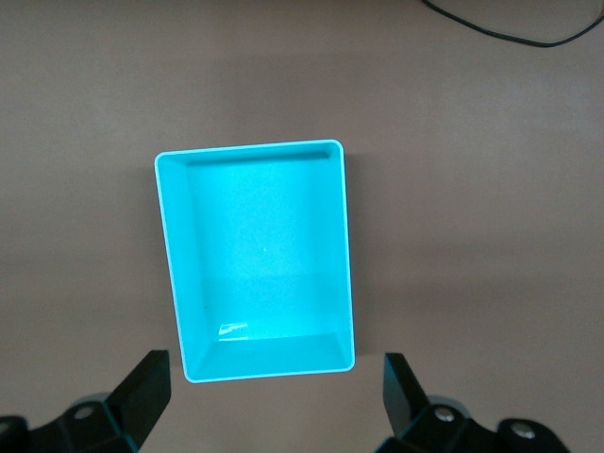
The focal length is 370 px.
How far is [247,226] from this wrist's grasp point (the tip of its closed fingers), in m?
0.424

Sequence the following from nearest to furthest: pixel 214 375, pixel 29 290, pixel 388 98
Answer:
pixel 214 375
pixel 388 98
pixel 29 290

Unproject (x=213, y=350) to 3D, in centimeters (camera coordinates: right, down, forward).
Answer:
(-14.3, 19.4, 57.5)

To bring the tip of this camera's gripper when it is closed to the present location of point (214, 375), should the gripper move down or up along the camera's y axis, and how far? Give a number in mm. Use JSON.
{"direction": "down", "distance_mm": 148}

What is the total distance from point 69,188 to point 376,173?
0.476 metres

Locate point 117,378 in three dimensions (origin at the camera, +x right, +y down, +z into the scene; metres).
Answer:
(-0.317, 0.256, 0.613)

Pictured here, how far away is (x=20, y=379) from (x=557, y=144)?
95.5 cm

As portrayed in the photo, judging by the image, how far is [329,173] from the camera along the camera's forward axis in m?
0.546

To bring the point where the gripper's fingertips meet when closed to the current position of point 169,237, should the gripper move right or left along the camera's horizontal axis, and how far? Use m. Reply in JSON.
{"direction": "left", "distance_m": 0.168}

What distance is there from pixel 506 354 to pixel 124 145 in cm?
71.0

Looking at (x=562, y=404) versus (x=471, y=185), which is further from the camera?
(x=562, y=404)

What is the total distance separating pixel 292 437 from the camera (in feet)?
2.086

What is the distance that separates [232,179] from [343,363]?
1.044 ft

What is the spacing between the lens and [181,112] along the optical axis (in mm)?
547

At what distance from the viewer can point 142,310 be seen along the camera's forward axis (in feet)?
1.951

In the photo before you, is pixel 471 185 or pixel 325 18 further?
pixel 471 185

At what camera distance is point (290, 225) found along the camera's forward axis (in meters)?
0.576

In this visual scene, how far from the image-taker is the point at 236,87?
1.779 feet

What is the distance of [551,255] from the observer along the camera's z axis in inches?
23.29

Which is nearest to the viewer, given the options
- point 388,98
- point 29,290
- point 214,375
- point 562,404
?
point 214,375

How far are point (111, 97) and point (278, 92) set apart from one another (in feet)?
0.820

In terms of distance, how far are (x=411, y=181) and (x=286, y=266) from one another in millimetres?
238

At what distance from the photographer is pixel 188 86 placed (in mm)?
541

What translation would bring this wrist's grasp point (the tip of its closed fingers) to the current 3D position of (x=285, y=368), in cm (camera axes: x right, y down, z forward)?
(-1.6, 14.0, 35.4)

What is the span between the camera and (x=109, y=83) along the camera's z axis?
53.8 centimetres

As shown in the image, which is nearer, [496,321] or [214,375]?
[214,375]

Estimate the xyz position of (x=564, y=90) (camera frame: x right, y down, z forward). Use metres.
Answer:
(0.397, -0.210, 0.551)
